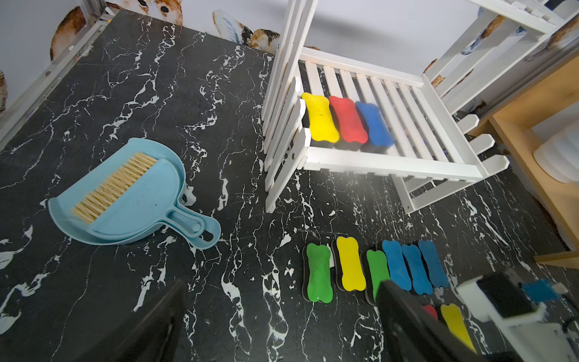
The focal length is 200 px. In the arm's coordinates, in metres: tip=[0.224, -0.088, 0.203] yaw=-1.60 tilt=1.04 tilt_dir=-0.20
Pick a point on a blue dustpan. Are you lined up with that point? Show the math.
Blue dustpan: at (126, 194)
Going straight down, the gripper lands at: (238, 302)
Offset right in the picture ≈ -0.160 m
Offset up in the picture ≈ 0.113 m
Picture right, in the arm's axes = (cos(yaw), sin(yaw)) = (cos(-1.60), sin(-1.60)) = (-0.029, -1.000)
Picture up, in the arm's axes = (-sin(yaw), cos(yaw)) = (1.000, -0.029)
Move = offset right × picture right + offset up × picture up = -0.160 × (-0.029, -1.000) + 0.113 × (1.000, -0.029) = (0.118, 0.157) m
Target = tip + move = (0.224, -0.088) + (0.118, 0.157) = (0.342, 0.069) m
Distance to move = √(0.118² + 0.157²) = 0.196 m
Lined up (within 0.02 m)? 0.196 ≥ 0.02, so no
